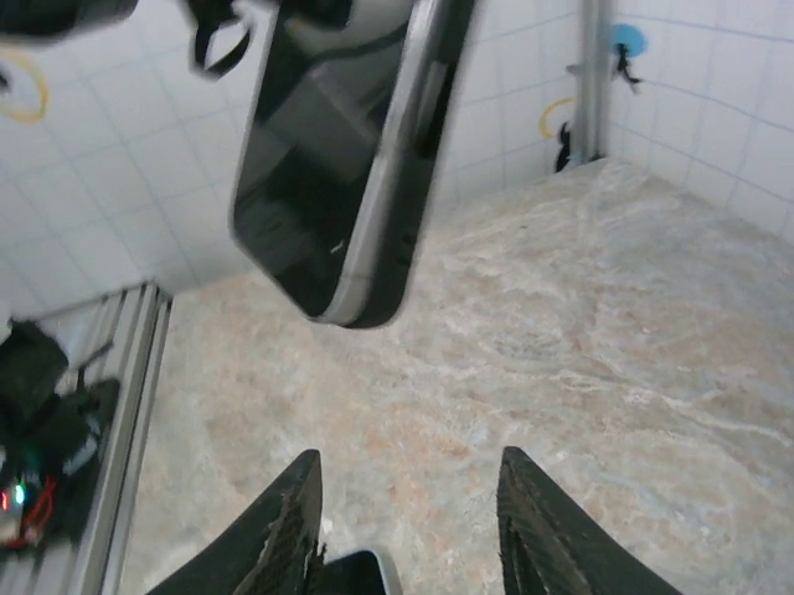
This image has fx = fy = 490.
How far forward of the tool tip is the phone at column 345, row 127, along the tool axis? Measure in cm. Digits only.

3.8

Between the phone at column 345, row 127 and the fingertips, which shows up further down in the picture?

the fingertips

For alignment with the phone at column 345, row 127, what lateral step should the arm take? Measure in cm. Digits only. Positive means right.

-1.4

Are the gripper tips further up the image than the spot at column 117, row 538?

yes

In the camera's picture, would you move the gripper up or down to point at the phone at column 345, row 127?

up

